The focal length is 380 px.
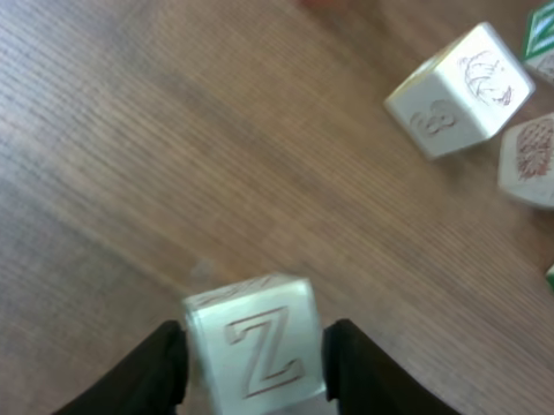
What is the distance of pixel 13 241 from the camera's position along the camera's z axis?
0.340 feet

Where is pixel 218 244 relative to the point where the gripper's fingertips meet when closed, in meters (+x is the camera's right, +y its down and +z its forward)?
(-0.014, -0.022, 0.028)

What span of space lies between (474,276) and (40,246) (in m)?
0.158

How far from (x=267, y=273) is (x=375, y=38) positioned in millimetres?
104

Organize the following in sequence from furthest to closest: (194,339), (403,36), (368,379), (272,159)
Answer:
(403,36), (272,159), (194,339), (368,379)

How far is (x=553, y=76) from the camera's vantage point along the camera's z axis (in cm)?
17.7

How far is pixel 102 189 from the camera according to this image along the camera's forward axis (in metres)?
0.113

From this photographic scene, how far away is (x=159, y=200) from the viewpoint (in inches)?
4.66

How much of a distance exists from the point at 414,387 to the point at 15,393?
0.104 meters

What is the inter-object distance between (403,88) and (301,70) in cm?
3.8

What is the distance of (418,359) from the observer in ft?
0.464

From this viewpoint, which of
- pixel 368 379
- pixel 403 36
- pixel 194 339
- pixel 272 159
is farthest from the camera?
pixel 403 36

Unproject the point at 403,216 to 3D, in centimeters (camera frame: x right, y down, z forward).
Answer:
(4.9, 0.3, 14.7)

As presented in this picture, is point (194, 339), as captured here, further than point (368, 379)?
Yes

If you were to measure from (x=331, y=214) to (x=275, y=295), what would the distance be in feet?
0.166

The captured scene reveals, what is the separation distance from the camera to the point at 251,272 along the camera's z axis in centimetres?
12.5

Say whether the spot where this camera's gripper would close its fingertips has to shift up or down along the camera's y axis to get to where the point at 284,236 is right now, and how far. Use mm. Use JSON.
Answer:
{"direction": "up", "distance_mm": 24}

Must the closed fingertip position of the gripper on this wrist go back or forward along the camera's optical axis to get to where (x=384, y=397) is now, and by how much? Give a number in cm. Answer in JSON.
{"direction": "back", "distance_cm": 3.5}

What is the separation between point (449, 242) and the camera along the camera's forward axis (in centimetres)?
15.2

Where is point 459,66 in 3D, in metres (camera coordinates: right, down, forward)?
(0.060, -0.046, 0.125)

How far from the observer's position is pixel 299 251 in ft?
0.431

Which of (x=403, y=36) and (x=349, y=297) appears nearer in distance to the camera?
(x=349, y=297)

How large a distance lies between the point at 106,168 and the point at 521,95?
0.462 ft

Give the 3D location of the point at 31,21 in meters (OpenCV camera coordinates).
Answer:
(-0.076, -0.058, 0.112)

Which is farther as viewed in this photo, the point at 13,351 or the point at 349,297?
the point at 349,297

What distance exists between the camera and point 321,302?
0.132 metres

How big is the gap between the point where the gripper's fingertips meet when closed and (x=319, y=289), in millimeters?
42
